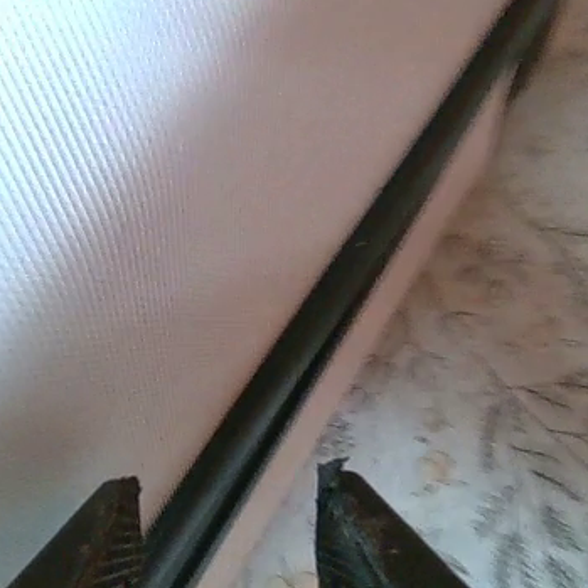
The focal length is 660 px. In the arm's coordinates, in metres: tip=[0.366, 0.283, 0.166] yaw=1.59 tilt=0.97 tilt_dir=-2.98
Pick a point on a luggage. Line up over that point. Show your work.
Luggage: pixel (12, 181)
Going straight down, the gripper lands at: (317, 578)
Gap right in the image ≈ -0.018 m
Gap up in the image ≈ 0.033 m
Image right, in the arm's axes = (cos(yaw), sin(yaw)) = (cos(1.59), sin(1.59)) = (-0.019, 1.000)
Image up, in the arm's axes = (-sin(yaw), cos(yaw)) = (-1.000, -0.019)
Move = gap right * image right + gap up * image up = -0.018 * (-0.019, 1.000) + 0.033 * (-1.000, -0.019) = (-0.033, -0.019) m
New position = tip + move = (0.366, 0.283) + (-0.033, -0.019) = (0.333, 0.264) m
Length of the move = sqrt((-0.033)^2 + (-0.019)^2) = 0.038 m
Lined up already (within 0.02 m)? 0.038 >= 0.02, so no
